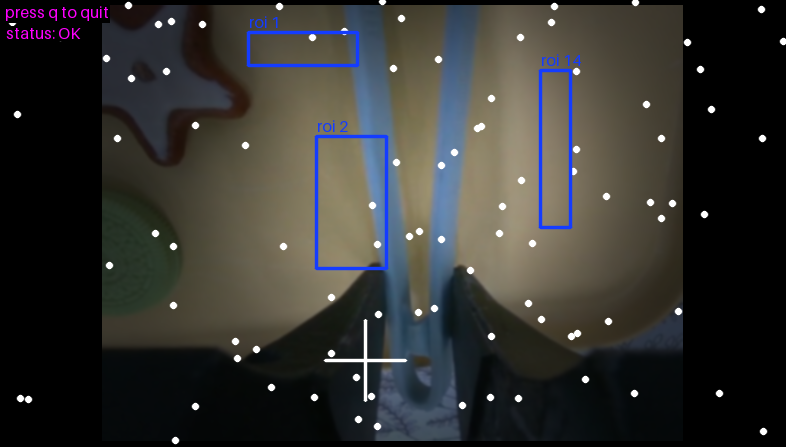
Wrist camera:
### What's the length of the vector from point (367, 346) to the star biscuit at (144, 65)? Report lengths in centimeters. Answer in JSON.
{"answer_cm": 9.1}

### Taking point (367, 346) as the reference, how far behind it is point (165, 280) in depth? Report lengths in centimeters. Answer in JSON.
{"answer_cm": 5.2}

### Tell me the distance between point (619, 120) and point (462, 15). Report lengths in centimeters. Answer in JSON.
{"answer_cm": 5.8}

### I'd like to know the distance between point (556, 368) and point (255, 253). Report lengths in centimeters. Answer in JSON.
{"answer_cm": 11.1}

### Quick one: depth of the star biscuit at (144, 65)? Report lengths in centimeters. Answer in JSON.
{"answer_cm": 11.8}

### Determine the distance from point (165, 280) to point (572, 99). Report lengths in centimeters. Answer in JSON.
{"answer_cm": 14.0}

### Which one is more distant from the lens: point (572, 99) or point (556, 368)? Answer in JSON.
{"answer": "point (572, 99)"}

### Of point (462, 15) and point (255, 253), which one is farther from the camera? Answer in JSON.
{"answer": "point (255, 253)"}

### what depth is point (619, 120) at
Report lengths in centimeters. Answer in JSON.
{"answer_cm": 13.3}

